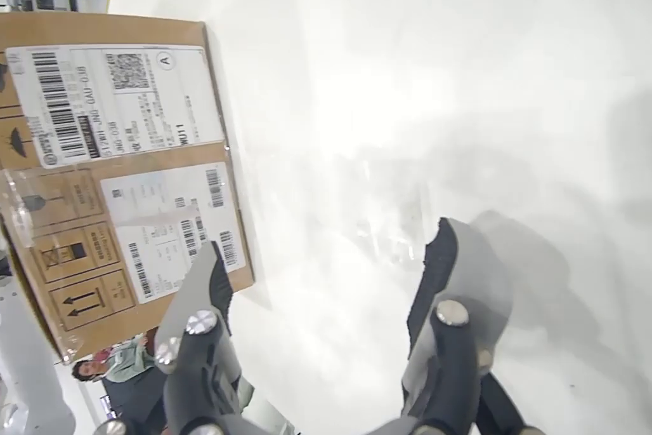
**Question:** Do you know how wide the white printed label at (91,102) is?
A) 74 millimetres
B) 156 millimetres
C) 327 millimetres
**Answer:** A)

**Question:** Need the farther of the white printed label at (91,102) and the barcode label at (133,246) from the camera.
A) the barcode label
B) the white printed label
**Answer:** A)

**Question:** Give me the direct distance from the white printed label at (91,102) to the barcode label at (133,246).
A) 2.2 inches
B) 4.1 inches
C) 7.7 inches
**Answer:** B)

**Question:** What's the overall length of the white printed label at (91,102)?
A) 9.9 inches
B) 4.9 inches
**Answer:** B)

